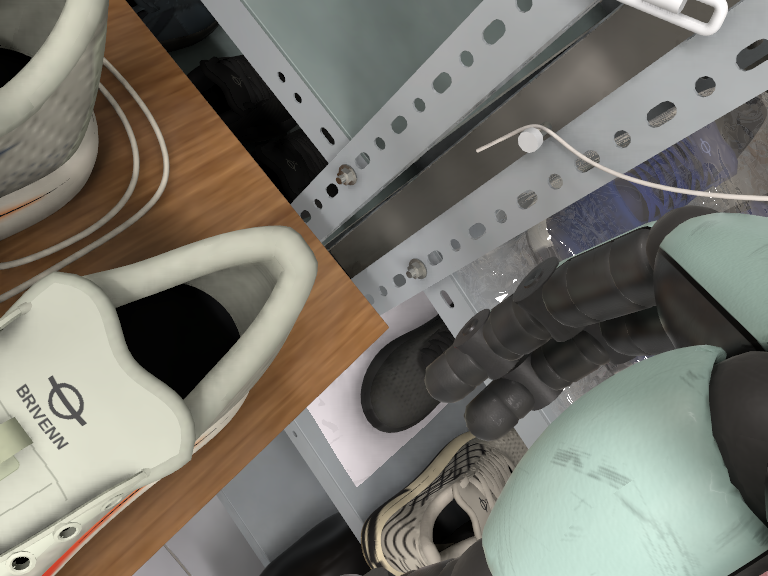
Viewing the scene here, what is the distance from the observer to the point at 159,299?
0.351 m

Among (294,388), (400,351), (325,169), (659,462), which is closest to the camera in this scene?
(659,462)

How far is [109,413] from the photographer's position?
0.790 feet

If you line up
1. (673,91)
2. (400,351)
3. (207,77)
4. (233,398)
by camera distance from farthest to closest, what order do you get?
(400,351) → (207,77) → (673,91) → (233,398)

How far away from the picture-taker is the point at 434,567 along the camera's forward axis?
4.02 inches

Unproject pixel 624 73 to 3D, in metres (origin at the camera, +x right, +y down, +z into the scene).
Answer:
(0.275, -0.246, 0.809)

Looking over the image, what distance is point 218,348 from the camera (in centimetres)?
35.8

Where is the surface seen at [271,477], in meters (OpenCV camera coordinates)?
(-0.181, 0.305, 1.136)

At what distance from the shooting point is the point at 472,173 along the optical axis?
3.382 ft

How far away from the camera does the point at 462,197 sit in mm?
1069

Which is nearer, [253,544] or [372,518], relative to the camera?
[372,518]

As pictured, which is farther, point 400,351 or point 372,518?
point 400,351

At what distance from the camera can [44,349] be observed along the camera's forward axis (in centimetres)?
23.9

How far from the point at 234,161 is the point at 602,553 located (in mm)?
394

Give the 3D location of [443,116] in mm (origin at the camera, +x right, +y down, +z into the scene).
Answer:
(37, -106, 437)

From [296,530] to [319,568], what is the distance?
0.109m

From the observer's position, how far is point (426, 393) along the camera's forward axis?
0.823 metres

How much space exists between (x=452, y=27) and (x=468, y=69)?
0.215m

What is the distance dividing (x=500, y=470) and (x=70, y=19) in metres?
0.668

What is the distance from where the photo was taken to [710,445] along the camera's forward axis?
70mm

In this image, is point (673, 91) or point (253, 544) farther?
point (253, 544)

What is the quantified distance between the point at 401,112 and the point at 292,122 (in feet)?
1.567

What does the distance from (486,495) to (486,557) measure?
0.711 meters
